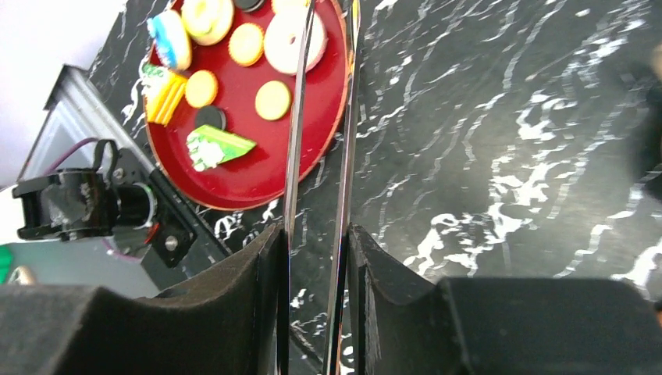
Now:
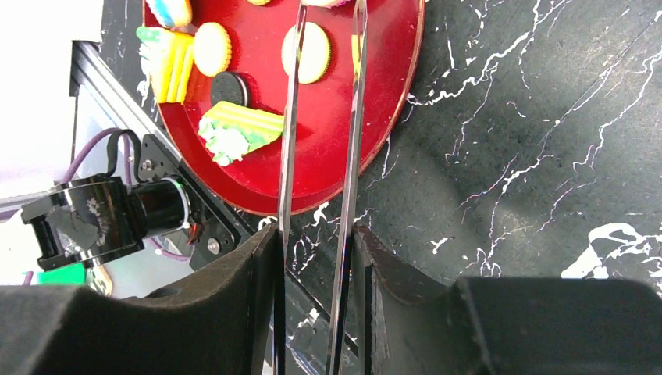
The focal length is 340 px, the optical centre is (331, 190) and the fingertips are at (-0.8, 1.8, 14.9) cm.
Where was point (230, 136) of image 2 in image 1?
[210, 148]
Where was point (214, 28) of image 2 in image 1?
[207, 74]
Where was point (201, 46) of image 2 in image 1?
[194, 85]
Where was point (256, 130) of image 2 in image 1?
[230, 146]
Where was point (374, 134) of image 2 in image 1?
[313, 156]
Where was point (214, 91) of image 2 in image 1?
[198, 117]
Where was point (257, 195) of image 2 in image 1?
[221, 197]
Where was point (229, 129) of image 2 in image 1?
[211, 142]
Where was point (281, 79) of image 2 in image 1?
[252, 116]
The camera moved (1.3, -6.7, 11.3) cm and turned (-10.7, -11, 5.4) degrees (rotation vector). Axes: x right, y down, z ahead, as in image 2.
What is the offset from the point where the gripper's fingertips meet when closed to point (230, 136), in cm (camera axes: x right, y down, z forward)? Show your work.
Same point in image 1: (210, 148)
Lens distortion: small
Without the rotation = (210, 148) rotated by (10.7, 11, -5.4) degrees = (270, 94)
Disparity in y = 94 - 136 = -42 px
Pixels from centre = 94 - 190 = -96 px
Depth = (focal length * move down - pixels from centre * move ahead) / disparity = (340 * (-6.7) - (-96) * 11.3) / (-42) = (-2278 - (-1084.8)) / (-42) = -1193.2 / (-42) = 28.4 cm
Right of the camera = (x - centre x) * depth / focal length = (230 - 331) * 28.4 / 340 = -8.4 cm
Down from the camera = (y - centre y) * depth / focal length = (136 - 190) * 28.4 / 340 = -4.5 cm
Offset = (right, down, depth) - fingertips = (-8.4, -4.5, 28.4) - (-0.8, 1.8, 14.9) = (-7.6, -6.3, 13.5) cm
Would closing now pinch that exact spot? no
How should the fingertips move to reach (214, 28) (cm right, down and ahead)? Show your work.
Same point in image 1: (207, 74)
Lens distortion: small
Without the rotation = (207, 74) rotated by (10.7, 11, -5.4) degrees = (257, 16)
Disparity in x = 257 - 214 = 43 px
Pixels from centre = 257 - 331 = -74 px
Depth = (focal length * move right - pixels from centre * move ahead) / disparity = (340 * 1.3 - (-74) * 11.3) / 43 = (442 - (-836.2)) / 43 = 1278.2 / 43 = 29.7 cm
Right of the camera ~ -10.4 cm
Down from the camera ~ -14.4 cm
Offset = (right, down, depth) - fingertips = (-10.4, -14.4, 29.7) - (-0.8, 1.8, 14.9) = (-9.6, -16.2, 14.8) cm
Would closing now pinch that exact spot? no
